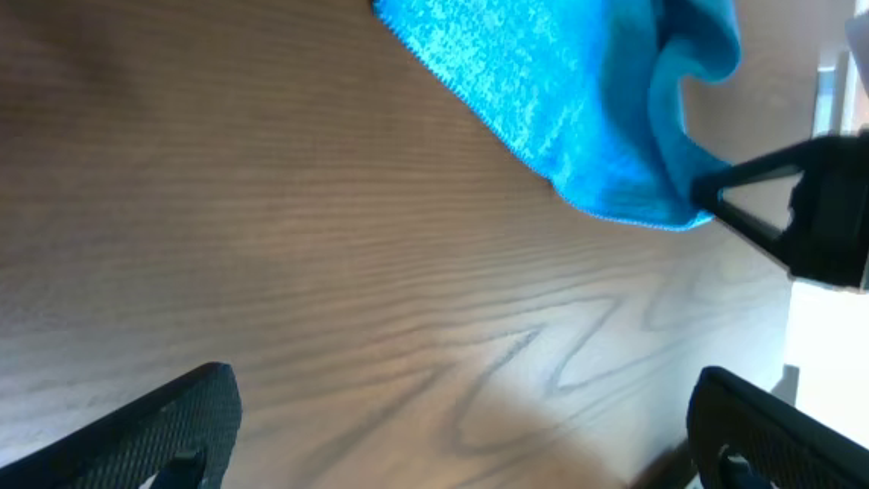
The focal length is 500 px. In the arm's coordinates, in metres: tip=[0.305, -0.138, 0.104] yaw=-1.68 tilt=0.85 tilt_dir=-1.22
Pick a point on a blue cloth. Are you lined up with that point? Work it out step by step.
Blue cloth: at (562, 31)
Where the gripper would land if lowered straight down: (225, 282)
Offset right in the picture ≈ 0.198 m
Offset up in the picture ≈ 0.122 m
Picture right, in the arm's axes = (cos(yaw), sin(yaw)) = (cos(-1.68), sin(-1.68)) = (-0.109, -0.994)
Picture up, in the arm's axes = (-sin(yaw), cos(yaw)) = (0.994, -0.109)
Move = offset right * picture right + offset up * picture up = 0.198 * (-0.109, -0.994) + 0.122 * (0.994, -0.109) = (0.100, -0.210) m
Goal = tip + move = (0.305, -0.138) + (0.100, -0.210) = (0.405, -0.348) m
Distance to move = sqrt(0.100^2 + (-0.210)^2) = 0.233 m
Lined up (within 0.02 m)? 0.233 >= 0.02, so no
